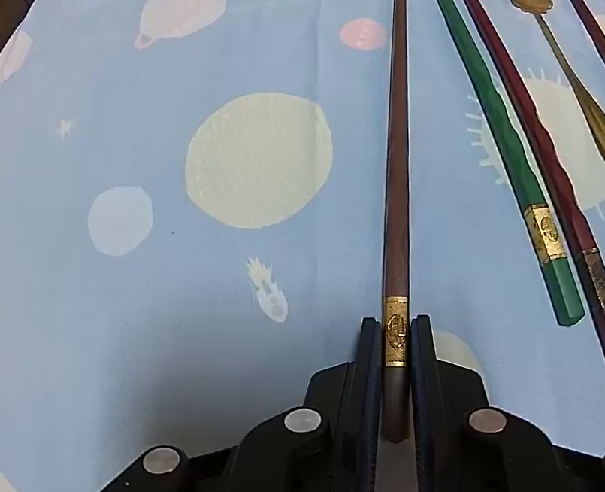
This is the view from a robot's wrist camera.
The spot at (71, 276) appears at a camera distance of 14.0 centimetres.
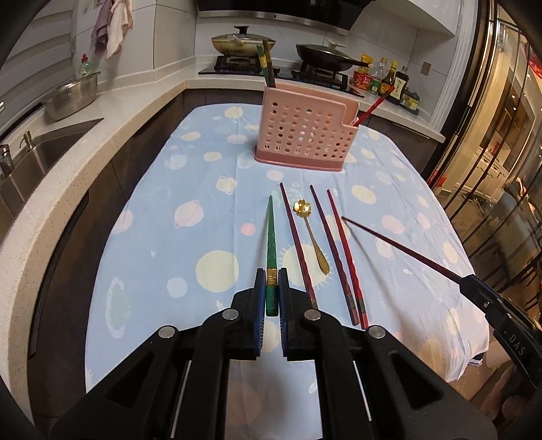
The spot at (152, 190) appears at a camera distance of 29.6 centimetres.
